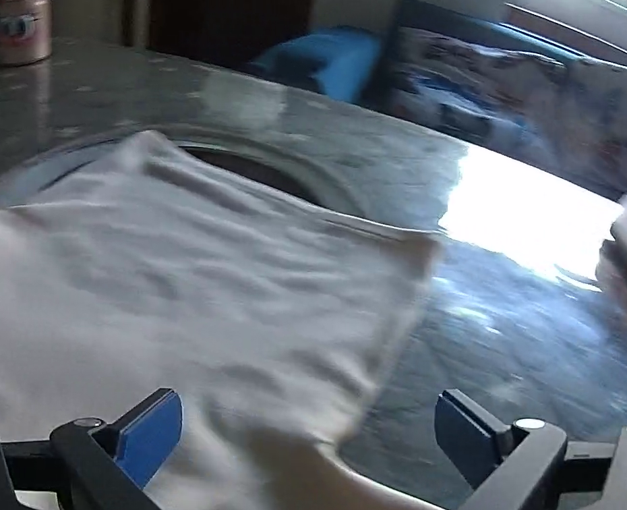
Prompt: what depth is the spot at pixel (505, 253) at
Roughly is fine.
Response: 384 millimetres

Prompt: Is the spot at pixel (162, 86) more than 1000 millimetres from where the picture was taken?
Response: No

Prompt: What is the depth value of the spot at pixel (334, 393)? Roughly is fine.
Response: 230 millimetres

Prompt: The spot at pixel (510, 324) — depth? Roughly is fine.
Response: 310 millimetres

